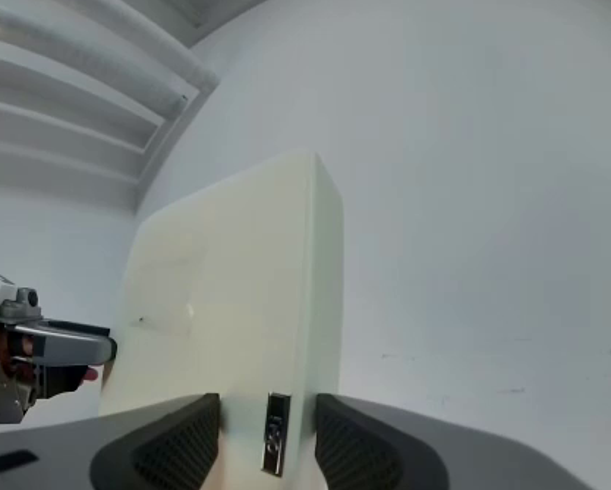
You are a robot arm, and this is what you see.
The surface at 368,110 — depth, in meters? 0.525 meters
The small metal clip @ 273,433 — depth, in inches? 3.2 inches
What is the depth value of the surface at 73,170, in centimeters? 61.9 centimeters
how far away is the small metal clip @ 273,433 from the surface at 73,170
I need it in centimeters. 115.5 centimeters
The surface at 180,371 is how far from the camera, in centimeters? 10.5 centimeters
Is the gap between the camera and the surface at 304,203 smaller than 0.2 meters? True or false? true
